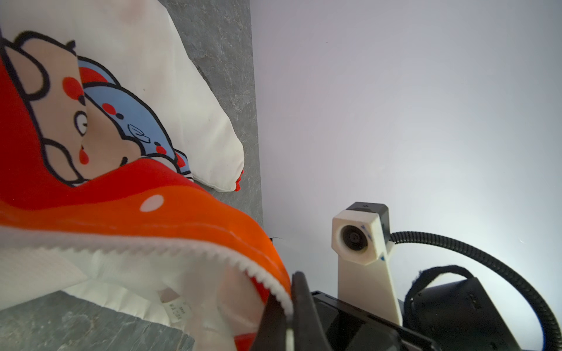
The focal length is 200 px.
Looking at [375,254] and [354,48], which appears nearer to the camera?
[375,254]

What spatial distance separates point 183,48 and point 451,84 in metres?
0.582

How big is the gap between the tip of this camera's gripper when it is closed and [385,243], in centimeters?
9.6

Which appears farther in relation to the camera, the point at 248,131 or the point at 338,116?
the point at 338,116

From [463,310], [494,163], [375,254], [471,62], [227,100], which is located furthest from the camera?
[494,163]

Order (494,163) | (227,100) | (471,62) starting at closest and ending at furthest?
(227,100) → (471,62) → (494,163)

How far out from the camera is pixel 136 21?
19.5 cm

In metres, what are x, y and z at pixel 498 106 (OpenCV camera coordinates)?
(0.509, -0.147, 0.469)

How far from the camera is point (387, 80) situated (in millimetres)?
504

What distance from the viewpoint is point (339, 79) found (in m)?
0.524

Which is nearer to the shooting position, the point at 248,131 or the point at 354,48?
the point at 248,131

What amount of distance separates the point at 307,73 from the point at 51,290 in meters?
0.562

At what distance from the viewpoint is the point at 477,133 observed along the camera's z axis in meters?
0.488

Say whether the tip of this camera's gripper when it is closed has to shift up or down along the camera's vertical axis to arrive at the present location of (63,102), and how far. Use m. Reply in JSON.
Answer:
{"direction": "up", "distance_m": 0.095}

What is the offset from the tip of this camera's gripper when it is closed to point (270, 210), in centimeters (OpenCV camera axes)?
(-4.2, 6.0, 53.4)

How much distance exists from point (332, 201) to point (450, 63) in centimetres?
42.9

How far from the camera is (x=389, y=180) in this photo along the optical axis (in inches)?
21.64

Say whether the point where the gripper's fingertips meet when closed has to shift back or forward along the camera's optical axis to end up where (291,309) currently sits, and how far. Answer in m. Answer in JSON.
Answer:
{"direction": "back", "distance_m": 0.022}

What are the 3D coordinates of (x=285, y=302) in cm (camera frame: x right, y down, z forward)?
(0.0, 4.4, 7.2)

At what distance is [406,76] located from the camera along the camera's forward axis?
19.44 inches

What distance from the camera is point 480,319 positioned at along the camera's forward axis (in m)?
0.158

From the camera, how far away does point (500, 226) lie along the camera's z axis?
51.7 cm

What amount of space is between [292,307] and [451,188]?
2.063ft

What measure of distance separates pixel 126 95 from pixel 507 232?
2.724 feet

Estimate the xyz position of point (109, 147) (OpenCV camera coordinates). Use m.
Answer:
(-0.140, -0.019, 0.157)

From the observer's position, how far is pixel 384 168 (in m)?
0.546

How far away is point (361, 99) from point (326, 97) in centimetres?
9.2
